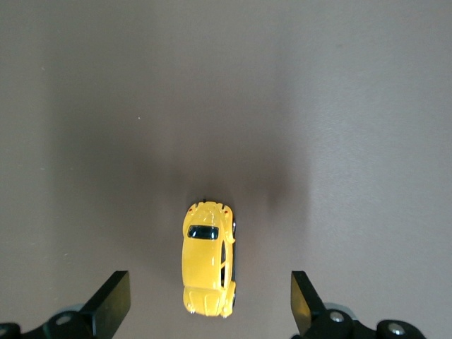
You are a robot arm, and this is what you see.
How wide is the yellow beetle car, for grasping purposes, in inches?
roughly 1.8 in

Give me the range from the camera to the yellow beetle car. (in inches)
roughly 8.2 in

